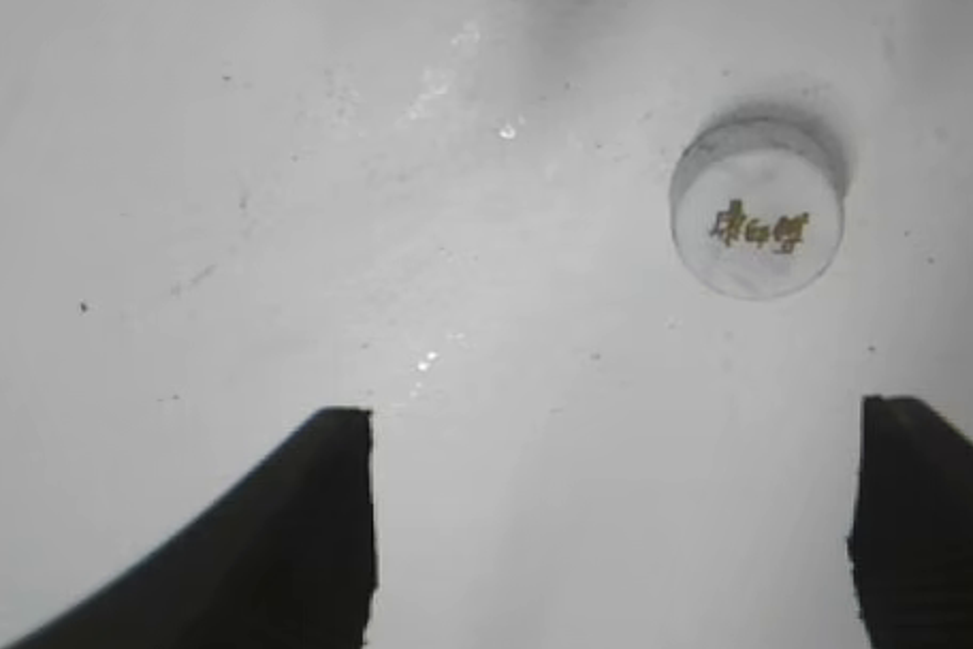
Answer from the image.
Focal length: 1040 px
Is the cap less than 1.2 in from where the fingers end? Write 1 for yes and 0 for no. 0
